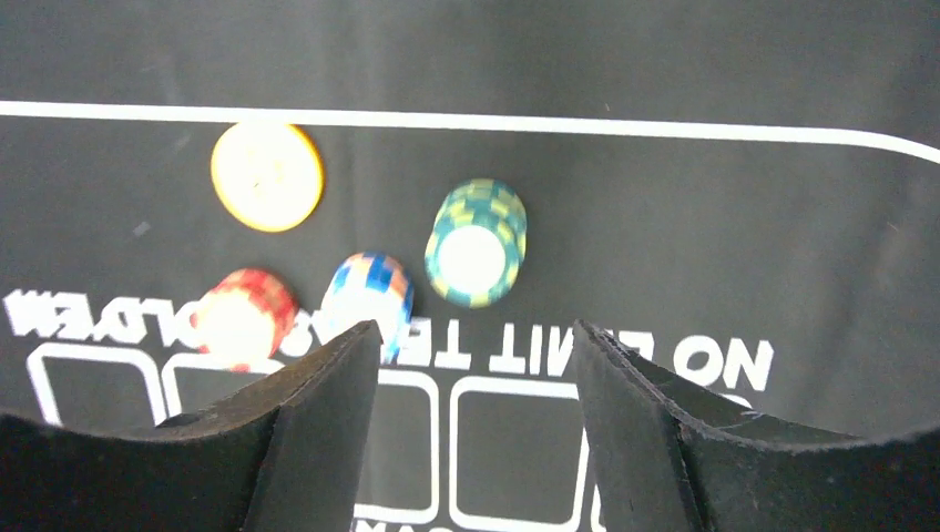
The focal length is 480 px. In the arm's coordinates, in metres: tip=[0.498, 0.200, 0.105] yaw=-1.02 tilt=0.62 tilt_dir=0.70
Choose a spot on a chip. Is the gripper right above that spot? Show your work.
Chip: at (265, 157)
Where the gripper would land: (489, 304)
Gap right in the image ≈ -0.101 m
Gap up in the image ≈ 0.063 m
Image right, in the arm's axes = (cos(yaw), sin(yaw)) = (cos(-1.02), sin(-1.02)) = (0.523, -0.852)
Image up, in the arm's axes = (-sin(yaw), cos(yaw)) = (0.852, 0.523)
Move = gap right * image right + gap up * image up = -0.101 * (0.523, -0.852) + 0.063 * (0.852, 0.523) = (0.001, 0.119) m
Goal = tip + move = (0.498, 0.200) + (0.001, 0.119) = (0.499, 0.319) m
Distance to move = sqrt(0.001^2 + 0.119^2) = 0.119 m
Lined up (within 0.02 m)? 0.119 >= 0.02, so no
